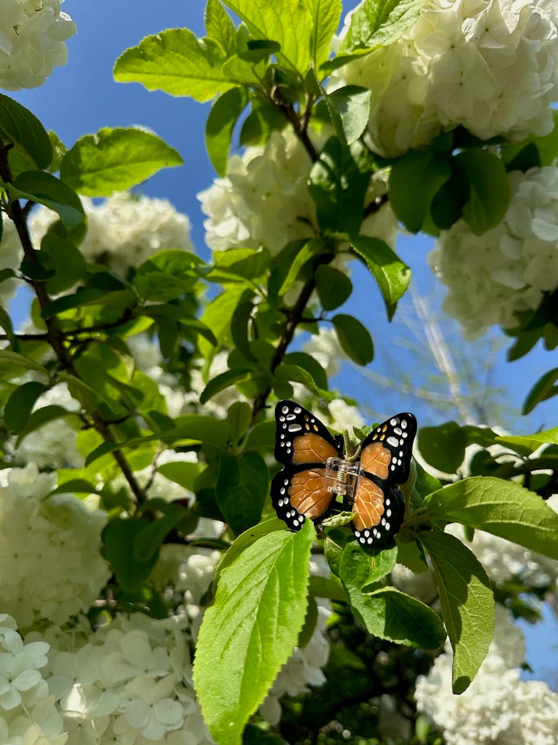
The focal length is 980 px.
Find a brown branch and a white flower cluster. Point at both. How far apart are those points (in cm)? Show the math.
Brown branch: at (289, 332), depth ≈ 64.2 cm
White flower cluster: at (274, 199), depth ≈ 65.1 cm
Gap across the image ≈ 8.9 cm
Depth gap = 65.1 - 64.2 = 0.9 cm
Straight-line distance = √(gap across the image² + depth gap²) = √(8.9² + 0.9²) = 8.9 cm
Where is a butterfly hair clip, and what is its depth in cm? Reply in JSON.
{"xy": [340, 473], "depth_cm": 41.8}
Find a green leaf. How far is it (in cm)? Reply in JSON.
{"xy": [461, 603], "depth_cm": 41.5}
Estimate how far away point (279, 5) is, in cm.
57.4
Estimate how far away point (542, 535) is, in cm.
40.8
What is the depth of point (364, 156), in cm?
61.0
